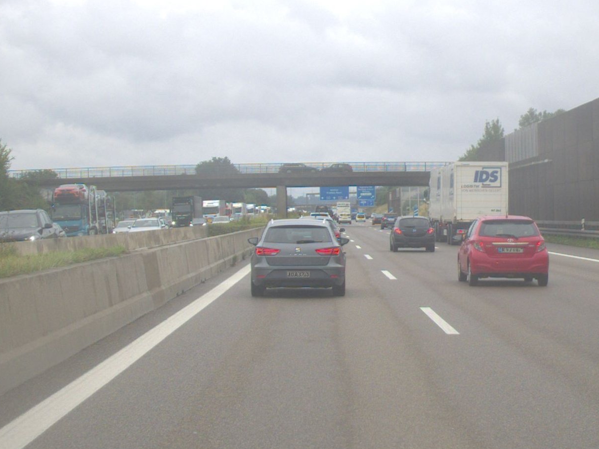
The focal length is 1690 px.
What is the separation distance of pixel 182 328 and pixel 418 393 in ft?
26.9

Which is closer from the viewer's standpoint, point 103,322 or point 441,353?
point 441,353

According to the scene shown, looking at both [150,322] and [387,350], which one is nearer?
[387,350]

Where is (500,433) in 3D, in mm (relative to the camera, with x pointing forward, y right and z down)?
(11803, 1409, 1452)

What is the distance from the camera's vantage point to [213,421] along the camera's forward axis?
41.1 ft

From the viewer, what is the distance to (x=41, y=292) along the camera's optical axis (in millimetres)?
16165

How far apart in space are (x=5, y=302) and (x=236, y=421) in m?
3.11

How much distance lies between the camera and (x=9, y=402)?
1350 centimetres

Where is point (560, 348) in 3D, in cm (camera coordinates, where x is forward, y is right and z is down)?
(1898, 294, 139)

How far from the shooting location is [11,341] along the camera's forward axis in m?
14.4

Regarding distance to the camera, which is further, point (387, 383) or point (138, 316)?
point (138, 316)

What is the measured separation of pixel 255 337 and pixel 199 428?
851cm

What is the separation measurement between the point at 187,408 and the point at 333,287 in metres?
16.0

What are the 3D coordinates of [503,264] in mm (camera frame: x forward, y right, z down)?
(33854, 4085, 787)

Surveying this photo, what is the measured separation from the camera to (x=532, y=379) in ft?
50.3

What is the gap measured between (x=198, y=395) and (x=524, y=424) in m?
3.10

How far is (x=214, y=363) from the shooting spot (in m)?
17.1

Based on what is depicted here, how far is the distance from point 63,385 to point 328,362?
3.32 meters

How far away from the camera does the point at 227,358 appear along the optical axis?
17453 mm

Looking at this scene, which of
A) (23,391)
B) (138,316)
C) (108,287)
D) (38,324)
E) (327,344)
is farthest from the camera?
(138,316)

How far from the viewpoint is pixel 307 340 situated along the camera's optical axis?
66.4 feet

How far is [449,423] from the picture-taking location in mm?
12253

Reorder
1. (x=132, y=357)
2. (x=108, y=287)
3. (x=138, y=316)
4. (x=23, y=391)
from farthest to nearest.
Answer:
(x=138, y=316), (x=108, y=287), (x=132, y=357), (x=23, y=391)
